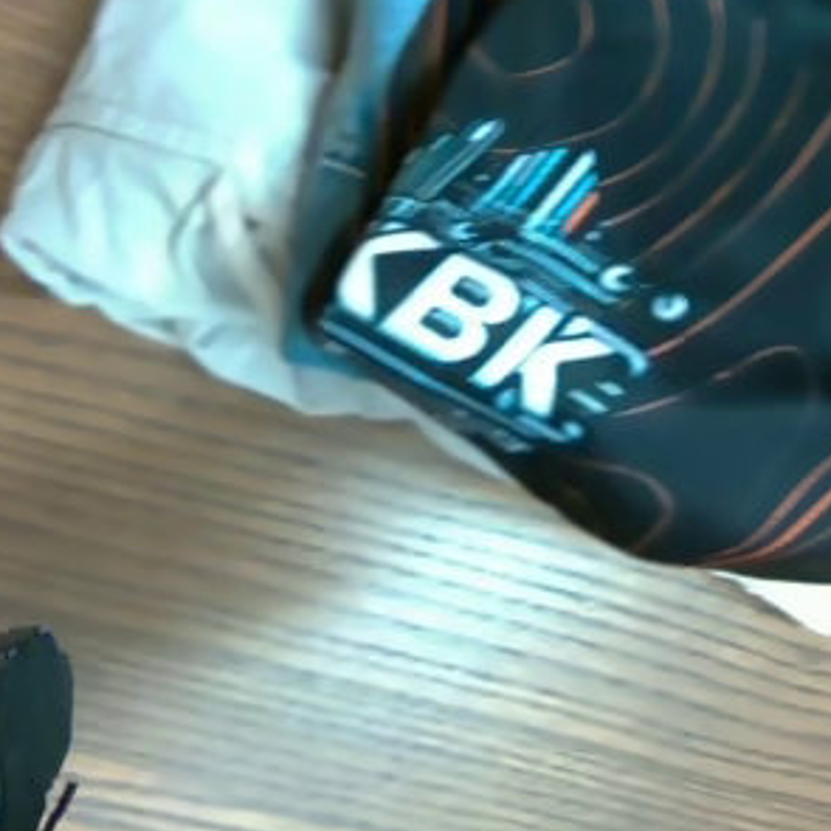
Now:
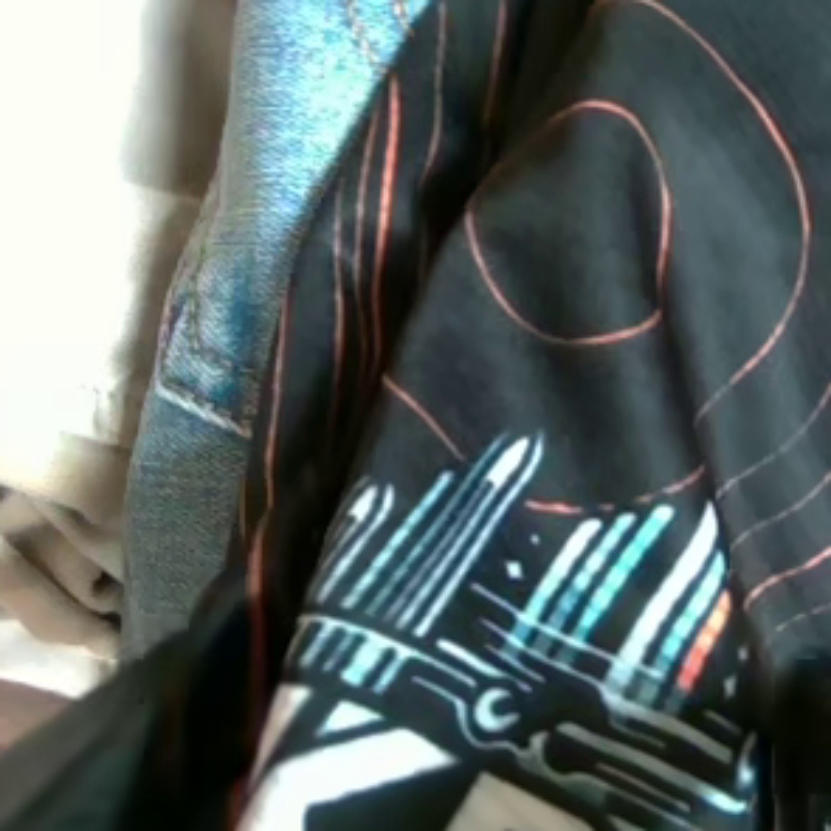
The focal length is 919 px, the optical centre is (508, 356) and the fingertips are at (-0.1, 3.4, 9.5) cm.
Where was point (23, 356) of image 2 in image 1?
[262, 149]
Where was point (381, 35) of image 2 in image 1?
out of view
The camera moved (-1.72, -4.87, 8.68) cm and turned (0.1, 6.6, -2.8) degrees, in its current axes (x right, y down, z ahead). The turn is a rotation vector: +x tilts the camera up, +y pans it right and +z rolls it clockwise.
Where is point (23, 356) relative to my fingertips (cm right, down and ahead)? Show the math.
Match in image 1: (262, 149)
Lens distortion: small
Corrected for the turn = (262, 149) rotated by (-0.1, -6.6, 2.8) degrees = (156, 128)
Parallax in y = 128 - 356 = -228 px
Pixels from centre = 128 - 356 = -228 px
Depth = (focal length * move down - pixels from centre * move ahead) / parallax = (919 * (-4.87) - (-228) * 8.68) / (-228) = (-4475.53 - (-1979.04)) / (-228) = -2496.49 / (-228) = 10.9 cm
Right of the camera = (x - centre x) * depth / focal length = (23 - 508) * 10.9 / 919 = -5.8 cm
Down from the camera = (y - centre y) * depth / focal length = (356 - 356) * 10.9 / 919 = 0.0 cm
Offset = (right, down, depth) - fingertips = (-5.8, 0.0, 10.9) - (-0.1, 3.4, 9.5) = (-5.7, -3.4, 1.4) cm
Between the fingers? no
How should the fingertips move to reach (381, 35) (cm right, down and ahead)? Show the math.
Match in image 1: out of view, so can't triangulate
Depth: about 10.6 cm
Right of the camera = (x - centre x) * depth / focal length = (381 - 508) * 10.6 / 919 = -1.5 cm
Down from the camera = (y - centre y) * depth / focal length = (35 - 356) * 10.6 / 919 = -3.7 cm
Offset = (right, down, depth) - fingertips = (-1.5, -3.7, 10.6) - (-0.1, 3.4, 9.5) = (-1.4, -7.1, 1.1) cm
Between the fingers? no
